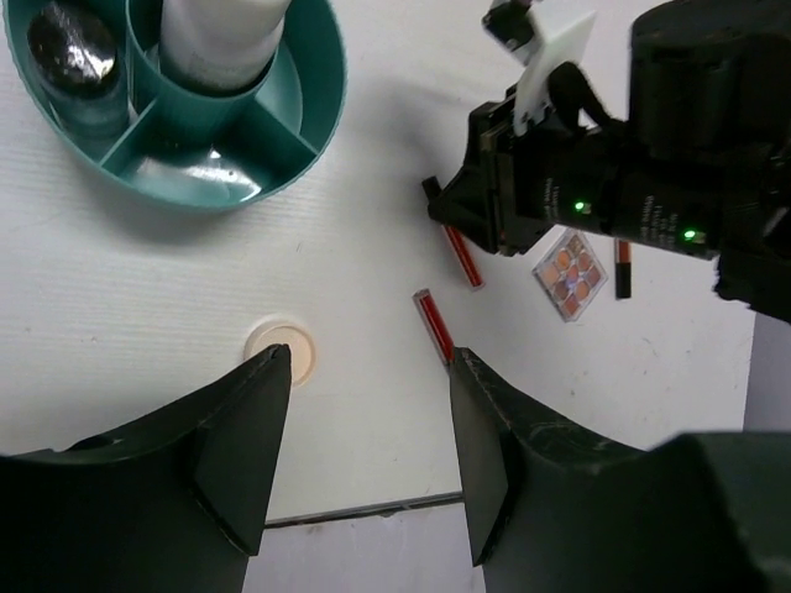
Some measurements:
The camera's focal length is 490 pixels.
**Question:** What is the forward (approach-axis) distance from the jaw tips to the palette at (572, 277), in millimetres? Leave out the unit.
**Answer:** 242

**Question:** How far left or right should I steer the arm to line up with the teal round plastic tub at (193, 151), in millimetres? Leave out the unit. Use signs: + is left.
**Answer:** 116

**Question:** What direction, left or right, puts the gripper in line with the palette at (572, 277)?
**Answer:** right

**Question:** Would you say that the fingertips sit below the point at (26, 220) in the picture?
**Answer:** yes

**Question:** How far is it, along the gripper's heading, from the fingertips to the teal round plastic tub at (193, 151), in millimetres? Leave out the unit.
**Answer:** 181

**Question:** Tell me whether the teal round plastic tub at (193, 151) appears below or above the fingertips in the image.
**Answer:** above

